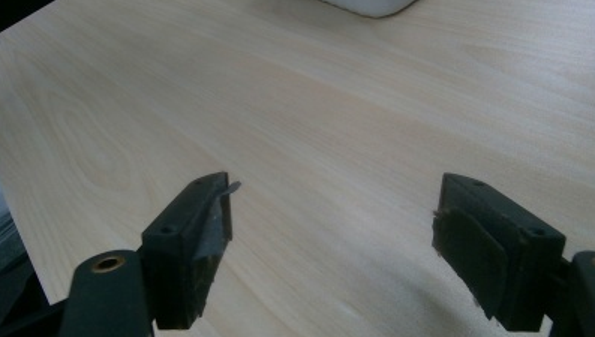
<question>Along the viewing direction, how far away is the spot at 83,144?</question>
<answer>~23.9 cm</answer>
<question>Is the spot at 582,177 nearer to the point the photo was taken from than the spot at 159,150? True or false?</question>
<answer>true</answer>
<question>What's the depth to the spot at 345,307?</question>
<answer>~13.0 cm</answer>
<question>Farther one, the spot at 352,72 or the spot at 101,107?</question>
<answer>the spot at 101,107</answer>
